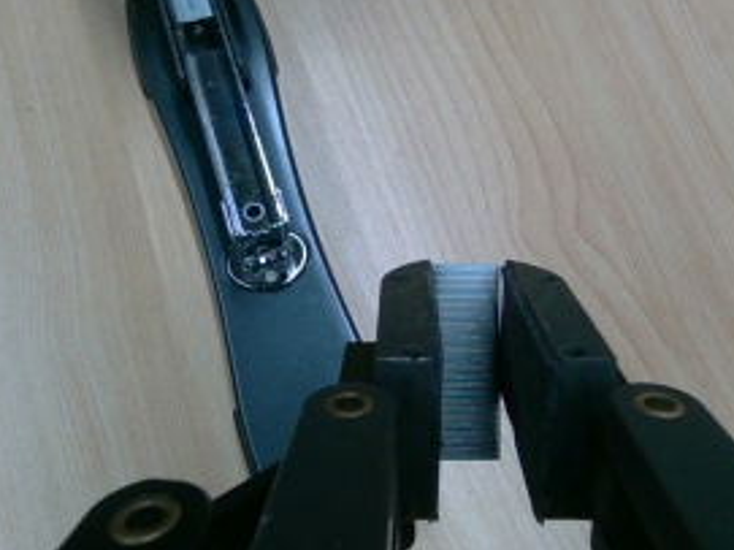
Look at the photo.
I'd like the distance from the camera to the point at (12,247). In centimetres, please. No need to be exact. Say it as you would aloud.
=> Twenty-two centimetres
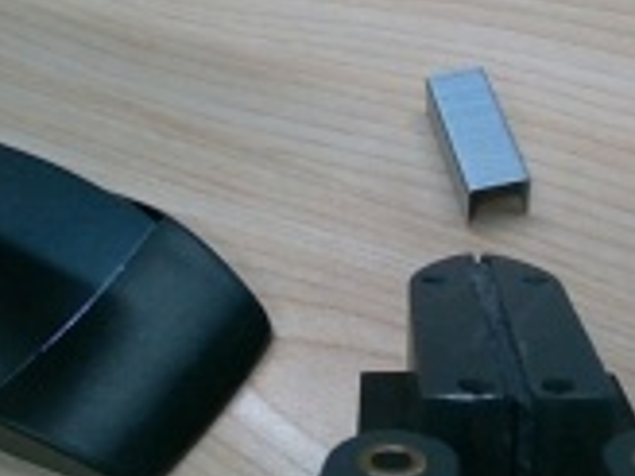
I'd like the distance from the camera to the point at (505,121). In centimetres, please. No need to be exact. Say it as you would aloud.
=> Seventeen centimetres
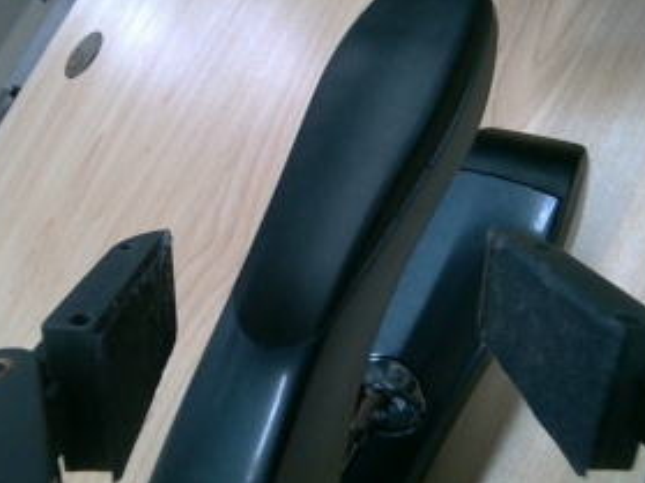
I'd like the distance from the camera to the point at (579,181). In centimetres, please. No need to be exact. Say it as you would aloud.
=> Eighteen centimetres
